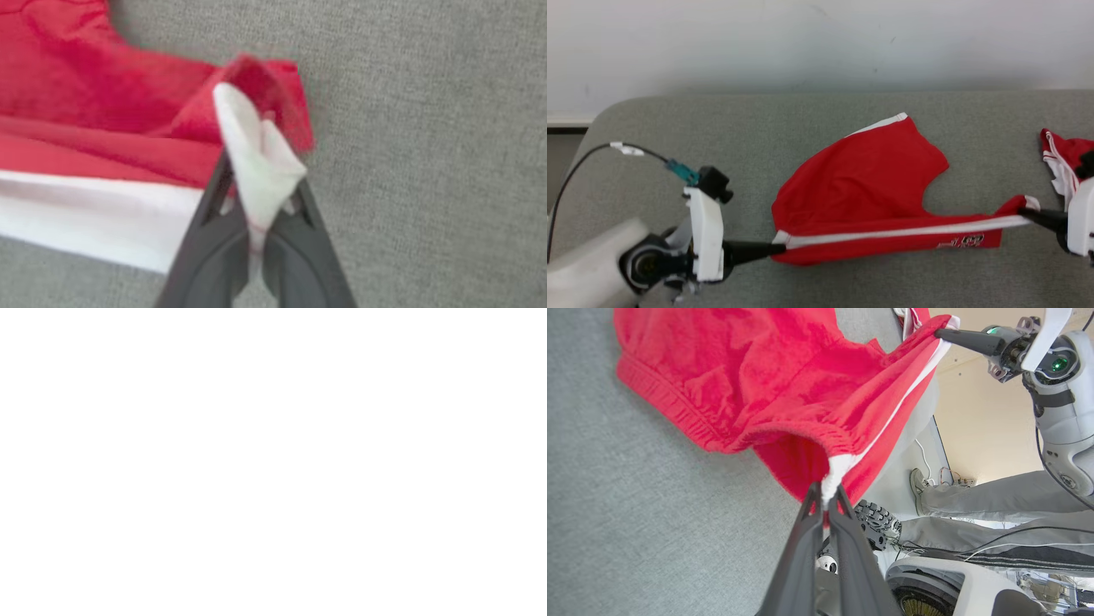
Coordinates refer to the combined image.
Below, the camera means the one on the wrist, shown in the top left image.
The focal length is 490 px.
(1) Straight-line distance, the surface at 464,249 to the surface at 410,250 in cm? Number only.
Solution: 1.8
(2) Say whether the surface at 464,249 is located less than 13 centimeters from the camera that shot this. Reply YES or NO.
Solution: NO
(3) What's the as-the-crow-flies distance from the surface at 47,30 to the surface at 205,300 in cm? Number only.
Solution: 17.9
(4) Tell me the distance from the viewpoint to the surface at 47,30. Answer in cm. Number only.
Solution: 20.6
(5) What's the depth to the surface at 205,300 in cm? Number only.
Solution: 6.9
